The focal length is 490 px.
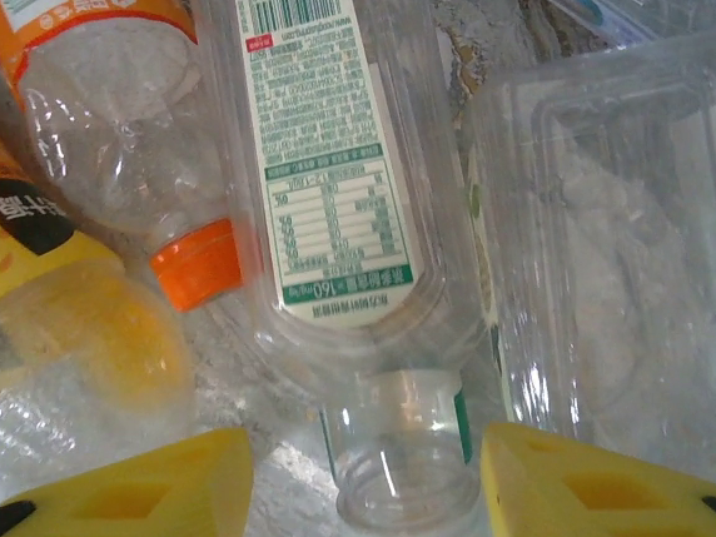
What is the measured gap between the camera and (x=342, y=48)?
10.5 centimetres

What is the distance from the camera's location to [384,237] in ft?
0.34

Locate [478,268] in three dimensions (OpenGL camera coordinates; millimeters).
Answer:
(29, 0, -119)

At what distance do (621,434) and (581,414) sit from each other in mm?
14

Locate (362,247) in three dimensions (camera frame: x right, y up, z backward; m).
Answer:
(0.001, 0.005, -0.105)

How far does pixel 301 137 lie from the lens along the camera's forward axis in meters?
0.11

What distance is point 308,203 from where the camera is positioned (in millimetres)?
107

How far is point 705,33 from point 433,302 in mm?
126

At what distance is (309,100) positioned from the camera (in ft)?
0.35

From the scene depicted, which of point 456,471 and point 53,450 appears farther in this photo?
point 53,450

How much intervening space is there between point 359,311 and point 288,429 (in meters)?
0.08

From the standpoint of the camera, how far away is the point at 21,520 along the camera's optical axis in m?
0.06

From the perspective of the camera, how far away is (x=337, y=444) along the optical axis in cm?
12.3

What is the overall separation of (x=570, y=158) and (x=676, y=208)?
0.04 m

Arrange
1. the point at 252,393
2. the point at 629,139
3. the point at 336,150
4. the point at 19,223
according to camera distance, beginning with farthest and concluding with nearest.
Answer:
the point at 252,393 > the point at 629,139 > the point at 19,223 > the point at 336,150

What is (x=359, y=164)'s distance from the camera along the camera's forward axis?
0.10m

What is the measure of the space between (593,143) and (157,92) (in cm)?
12.9

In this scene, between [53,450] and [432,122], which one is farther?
[53,450]

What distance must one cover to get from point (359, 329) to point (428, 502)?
0.152 feet

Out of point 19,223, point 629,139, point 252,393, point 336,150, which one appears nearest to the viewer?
point 336,150

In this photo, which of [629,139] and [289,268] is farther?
[629,139]

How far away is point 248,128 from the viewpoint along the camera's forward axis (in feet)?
0.36

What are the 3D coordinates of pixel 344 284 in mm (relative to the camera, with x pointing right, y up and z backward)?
(-3, -4, -106)
